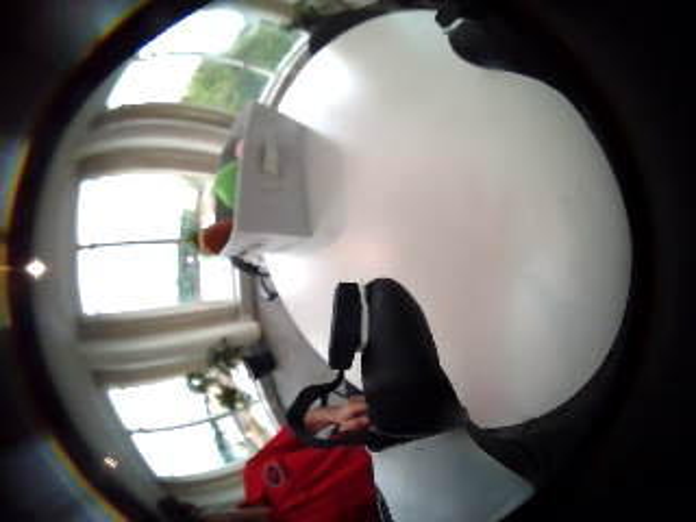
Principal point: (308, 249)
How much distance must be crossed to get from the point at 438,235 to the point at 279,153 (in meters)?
0.30

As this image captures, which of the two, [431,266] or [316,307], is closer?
[431,266]

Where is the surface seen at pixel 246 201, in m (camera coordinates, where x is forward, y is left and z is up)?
(0.245, 0.096, 0.075)

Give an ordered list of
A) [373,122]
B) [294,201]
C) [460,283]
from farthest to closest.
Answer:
[294,201] → [373,122] → [460,283]

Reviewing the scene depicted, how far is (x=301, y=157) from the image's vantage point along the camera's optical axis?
0.34 metres

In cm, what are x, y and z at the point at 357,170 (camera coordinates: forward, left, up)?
(24.6, -7.7, 12.6)

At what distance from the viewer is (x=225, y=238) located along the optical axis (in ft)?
1.17

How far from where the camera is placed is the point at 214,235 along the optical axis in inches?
13.58

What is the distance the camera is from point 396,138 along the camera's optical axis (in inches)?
7.61

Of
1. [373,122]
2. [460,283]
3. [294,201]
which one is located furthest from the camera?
[294,201]

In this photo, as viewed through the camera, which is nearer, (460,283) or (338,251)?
(460,283)

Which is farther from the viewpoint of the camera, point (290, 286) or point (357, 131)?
point (290, 286)

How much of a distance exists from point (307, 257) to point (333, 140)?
236mm

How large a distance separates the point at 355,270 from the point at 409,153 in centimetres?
18.6

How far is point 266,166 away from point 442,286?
1.030ft

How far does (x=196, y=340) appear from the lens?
4.837 ft

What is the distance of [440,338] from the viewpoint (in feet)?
0.50

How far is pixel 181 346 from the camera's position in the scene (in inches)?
52.35

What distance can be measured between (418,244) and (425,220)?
0.099 feet

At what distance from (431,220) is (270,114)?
0.36 m

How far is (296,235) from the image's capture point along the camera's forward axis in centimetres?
30.8

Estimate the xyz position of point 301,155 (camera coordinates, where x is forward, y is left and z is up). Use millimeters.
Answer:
(342, 18, 210)

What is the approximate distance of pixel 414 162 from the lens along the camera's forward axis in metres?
0.18
